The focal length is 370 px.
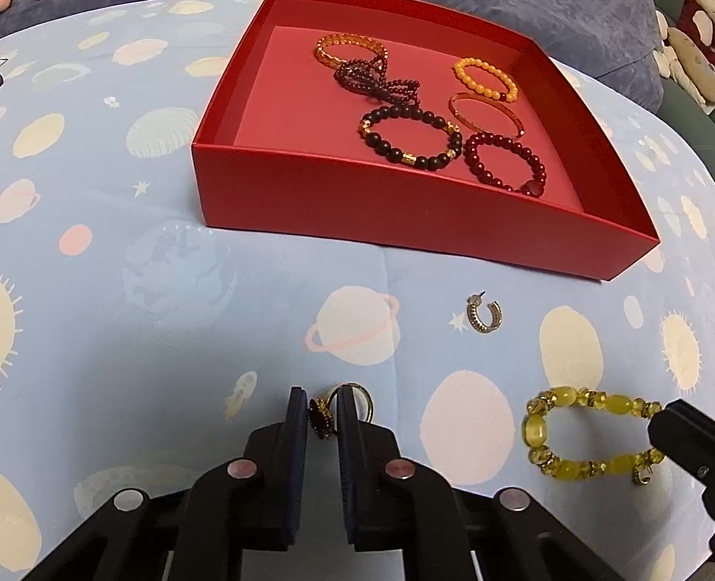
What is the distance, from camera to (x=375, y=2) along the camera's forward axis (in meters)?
0.251

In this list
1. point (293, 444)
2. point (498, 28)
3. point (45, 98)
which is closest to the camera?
point (293, 444)

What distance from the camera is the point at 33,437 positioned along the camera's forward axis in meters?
0.103

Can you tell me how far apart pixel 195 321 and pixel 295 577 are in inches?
4.34

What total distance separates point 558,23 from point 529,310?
38.97 inches

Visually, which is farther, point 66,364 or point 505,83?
point 505,83

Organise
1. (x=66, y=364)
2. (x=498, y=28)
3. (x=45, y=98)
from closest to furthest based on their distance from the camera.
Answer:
(x=66, y=364) → (x=45, y=98) → (x=498, y=28)

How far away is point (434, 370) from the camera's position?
0.154 meters

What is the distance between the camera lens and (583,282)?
0.665 feet

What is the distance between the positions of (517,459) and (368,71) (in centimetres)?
25.9

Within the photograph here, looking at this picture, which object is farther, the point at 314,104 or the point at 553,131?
the point at 553,131

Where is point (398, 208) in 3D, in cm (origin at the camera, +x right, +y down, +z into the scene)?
(1.7, -3.3, 15.0)

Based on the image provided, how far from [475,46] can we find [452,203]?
0.251m

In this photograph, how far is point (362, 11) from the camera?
259 millimetres

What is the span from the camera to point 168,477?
11.4cm

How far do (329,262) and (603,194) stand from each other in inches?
7.61

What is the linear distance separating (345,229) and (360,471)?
109 millimetres

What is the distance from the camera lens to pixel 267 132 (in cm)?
19.6

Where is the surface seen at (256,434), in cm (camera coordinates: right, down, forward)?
(-2.7, 3.9, 9.2)

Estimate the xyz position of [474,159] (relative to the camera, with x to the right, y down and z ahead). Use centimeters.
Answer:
(7.4, -8.1, 21.6)

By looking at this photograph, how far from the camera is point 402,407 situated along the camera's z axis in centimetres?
14.4

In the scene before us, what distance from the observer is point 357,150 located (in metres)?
0.203
